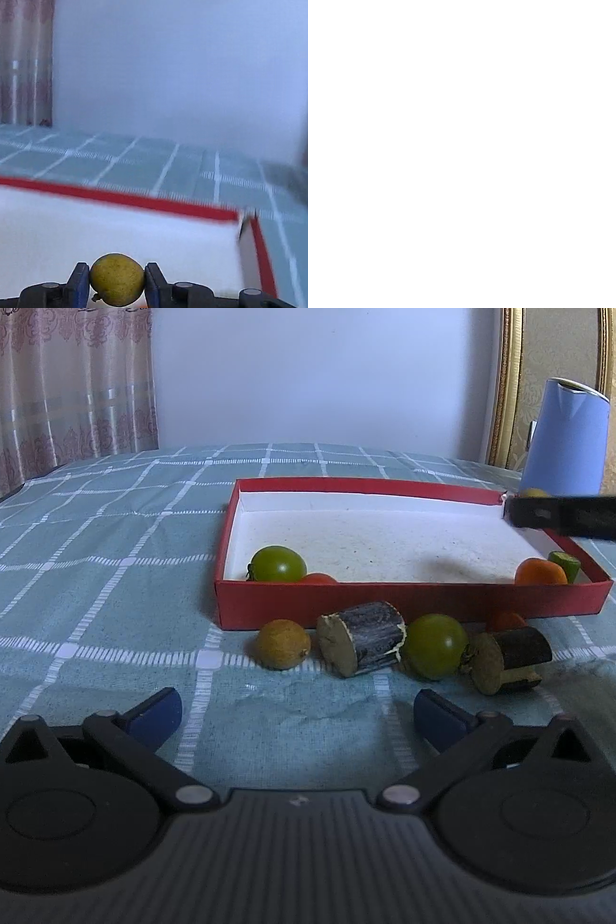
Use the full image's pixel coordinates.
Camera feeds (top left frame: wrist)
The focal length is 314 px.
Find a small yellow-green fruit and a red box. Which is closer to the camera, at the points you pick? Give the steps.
Small yellow-green fruit: pixel (117, 280), depth ≈ 12.6 cm
Red box: pixel (262, 252), depth ≈ 25.6 cm
Compare the depths: 12.6 < 25.6
Answer: small yellow-green fruit
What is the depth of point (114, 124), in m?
1.265
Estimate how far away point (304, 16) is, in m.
0.745
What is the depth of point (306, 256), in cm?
30.3
